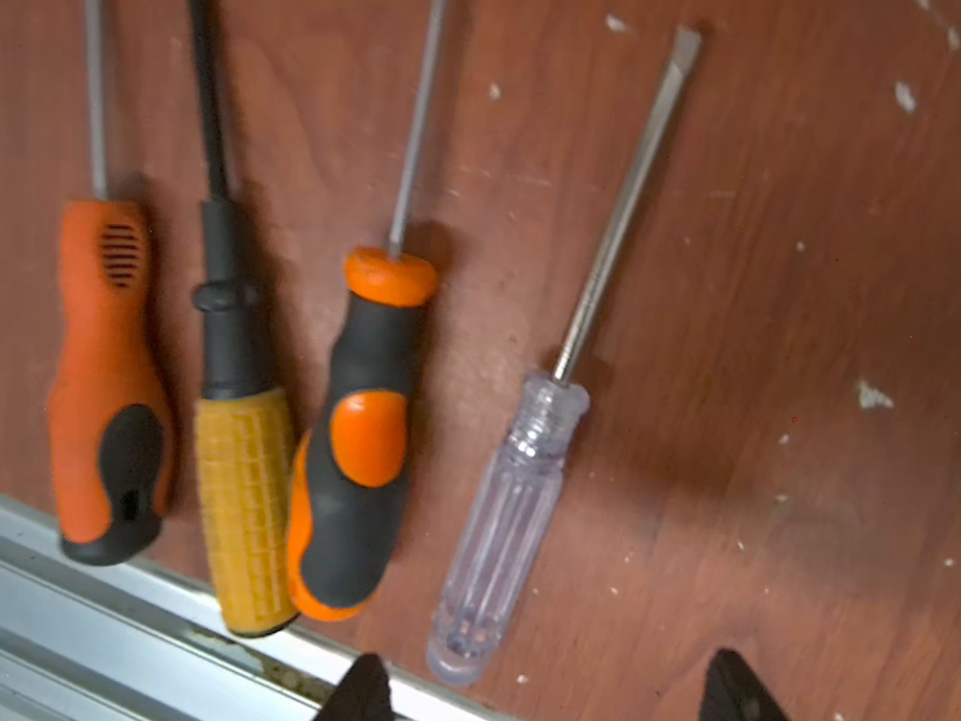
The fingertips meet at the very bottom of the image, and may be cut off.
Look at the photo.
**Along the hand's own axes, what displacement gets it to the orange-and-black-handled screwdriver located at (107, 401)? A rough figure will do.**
Left by 10 centimetres, then up by 0 centimetres, then forward by 7 centimetres.

